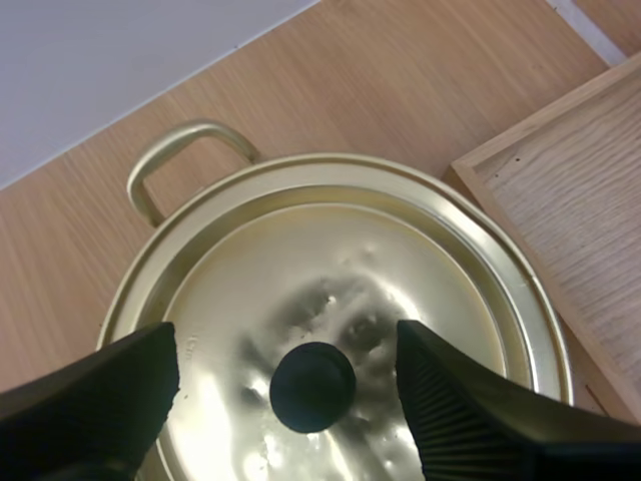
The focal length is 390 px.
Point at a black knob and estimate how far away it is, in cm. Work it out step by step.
Position in the image: (311, 387)
Edges: (279, 420), (344, 355)
Span in the image = √((344 − 279)² + (420 − 355)²) = 92 px
Real span ≈ 2.8 cm
Distance = focal length × real span / span in the image = 390 × 2.8 / 92 = 11.9 cm
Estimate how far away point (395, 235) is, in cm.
15.4
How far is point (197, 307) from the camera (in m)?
0.151
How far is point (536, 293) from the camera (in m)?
0.142
